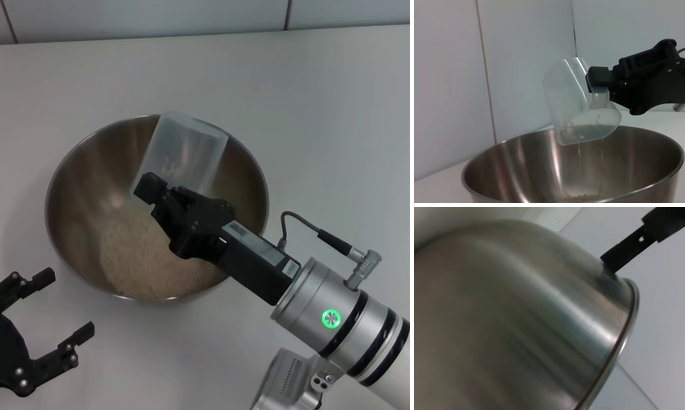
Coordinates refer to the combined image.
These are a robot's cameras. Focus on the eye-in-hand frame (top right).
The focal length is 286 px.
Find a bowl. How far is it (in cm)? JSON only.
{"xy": [635, 164], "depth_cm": 35.2}
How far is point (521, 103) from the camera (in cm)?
74.6
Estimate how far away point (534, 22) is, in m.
0.778
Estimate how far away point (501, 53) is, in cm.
68.3
